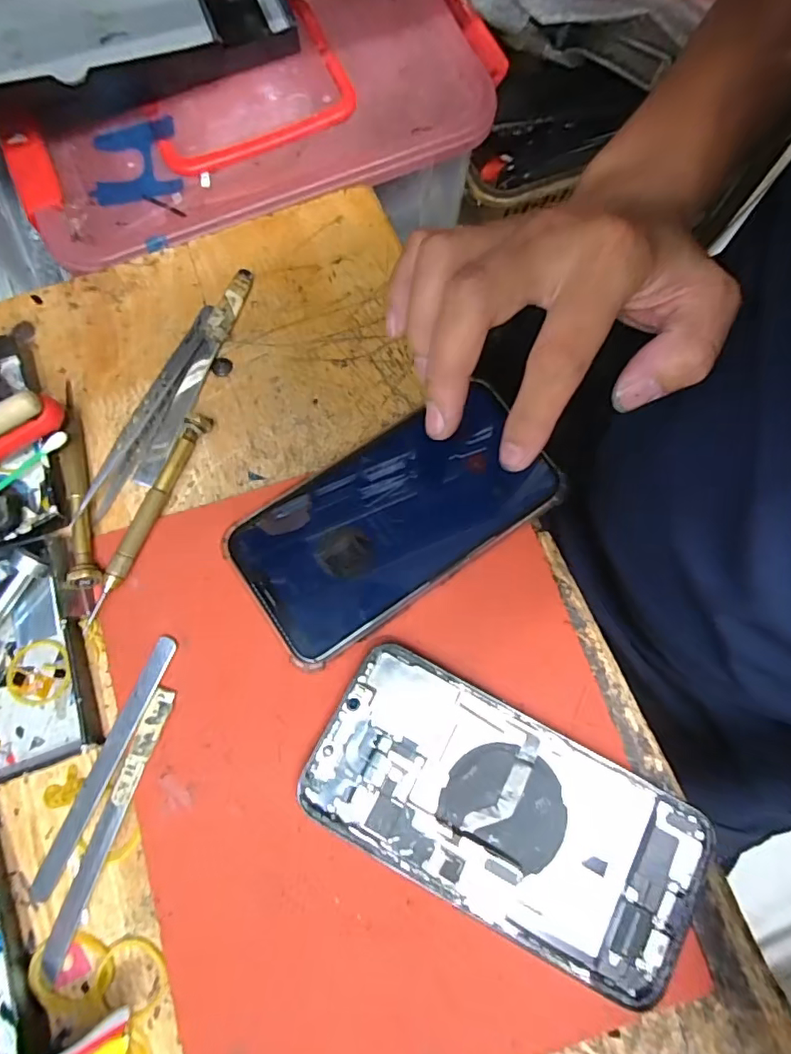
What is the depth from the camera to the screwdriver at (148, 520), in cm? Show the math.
Edges: (205, 415), (86, 626)
Real size across the view ~ 11.5 cm
Size in the image = sqrt((205 - 86)**2 + (626 - 415)**2) = 242 px
Focal length ~ 530 px
Depth = focal length * real size / size in the image = 530 * 11.5 / 242 = 25.2 cm
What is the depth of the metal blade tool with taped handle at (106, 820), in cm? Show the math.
Edges: (167, 688), (45, 979)
Real size across the view ~ 13.1 cm
Size in the image = sqrt((167 - 45)**2 + (979 - 688)**2) = 316 px
Depth = focal length * real size / size in the image = 530 * 13.1 / 316 = 22.0 cm
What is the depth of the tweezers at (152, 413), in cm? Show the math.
Edges: (248, 269), (99, 521)
Real size across the view ~ 14.8 cm
Size in the image = sqrt((248 - 99)**2 + (521 - 269)**2) = 293 px
Depth = focal length * real size / size in the image = 530 * 14.8 / 293 = 26.8 cm
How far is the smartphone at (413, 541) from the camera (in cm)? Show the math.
Edges: (277, 632), (547, 458)
Real size across the view ~ 15.0 cm
Size in the image = sqrt((547 - 277)**2 + (632 - 458)**2) = 321 px
Depth = focal length * real size / size in the image = 530 * 15.0 / 321 = 24.8 cm
